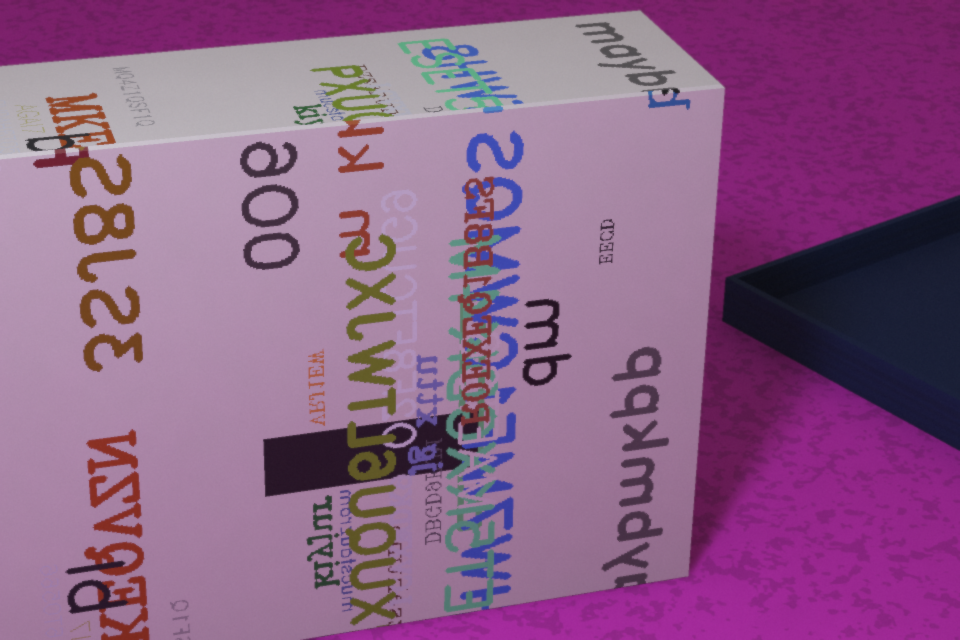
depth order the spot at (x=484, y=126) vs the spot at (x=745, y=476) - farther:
the spot at (x=745, y=476)
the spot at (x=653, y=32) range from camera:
59.2 centimeters
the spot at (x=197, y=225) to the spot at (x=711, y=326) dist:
28.6 centimeters
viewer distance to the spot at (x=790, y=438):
70.2 centimeters
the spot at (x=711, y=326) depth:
77.1 centimeters
